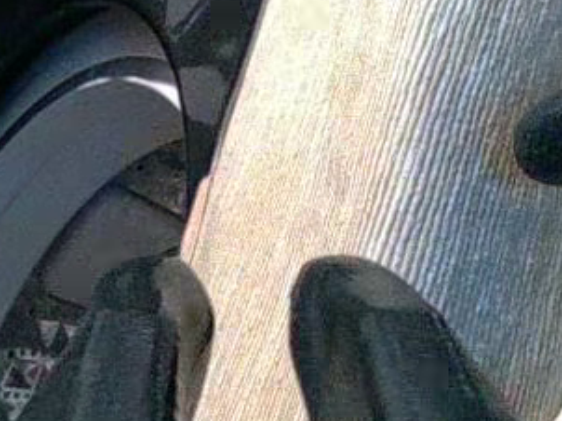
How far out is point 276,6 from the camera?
20.1 cm

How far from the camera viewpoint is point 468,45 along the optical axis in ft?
0.491

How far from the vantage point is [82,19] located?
1.329 ft

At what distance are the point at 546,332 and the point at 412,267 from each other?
29 mm

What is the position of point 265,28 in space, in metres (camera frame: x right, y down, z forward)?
(-0.005, -0.049, 0.205)

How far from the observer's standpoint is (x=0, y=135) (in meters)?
0.503

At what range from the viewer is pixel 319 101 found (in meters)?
0.162

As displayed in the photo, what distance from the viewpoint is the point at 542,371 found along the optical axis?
0.139 metres

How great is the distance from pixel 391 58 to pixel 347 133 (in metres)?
0.017

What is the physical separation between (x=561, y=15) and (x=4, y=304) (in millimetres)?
497

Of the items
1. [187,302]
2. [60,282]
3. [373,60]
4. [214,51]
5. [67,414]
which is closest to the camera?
[67,414]

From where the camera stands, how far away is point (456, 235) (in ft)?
0.448

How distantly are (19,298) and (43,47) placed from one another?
0.729 feet

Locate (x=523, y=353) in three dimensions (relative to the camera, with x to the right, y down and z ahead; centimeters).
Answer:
(4.2, 2.5, 13.7)

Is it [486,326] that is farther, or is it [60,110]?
[60,110]

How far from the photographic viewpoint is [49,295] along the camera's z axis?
596mm

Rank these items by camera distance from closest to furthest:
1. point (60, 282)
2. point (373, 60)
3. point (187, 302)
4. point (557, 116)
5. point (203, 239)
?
1. point (187, 302)
2. point (557, 116)
3. point (373, 60)
4. point (203, 239)
5. point (60, 282)

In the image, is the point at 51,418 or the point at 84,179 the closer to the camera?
the point at 51,418

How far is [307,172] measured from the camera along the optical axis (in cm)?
15.6

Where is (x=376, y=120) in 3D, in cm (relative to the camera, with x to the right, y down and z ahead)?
(1.8, -1.7, 14.7)

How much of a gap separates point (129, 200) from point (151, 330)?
52.6cm

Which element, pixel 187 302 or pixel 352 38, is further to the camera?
pixel 352 38
